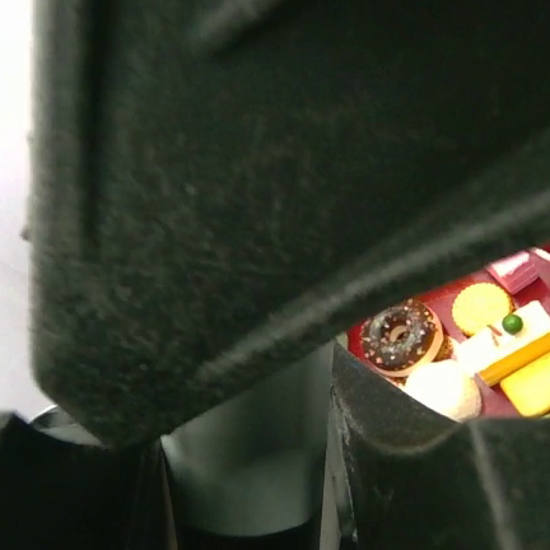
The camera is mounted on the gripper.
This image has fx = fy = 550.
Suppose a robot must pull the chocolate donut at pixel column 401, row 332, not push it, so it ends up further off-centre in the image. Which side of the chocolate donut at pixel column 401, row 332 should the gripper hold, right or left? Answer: right
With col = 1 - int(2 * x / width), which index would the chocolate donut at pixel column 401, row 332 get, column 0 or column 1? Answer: column 0
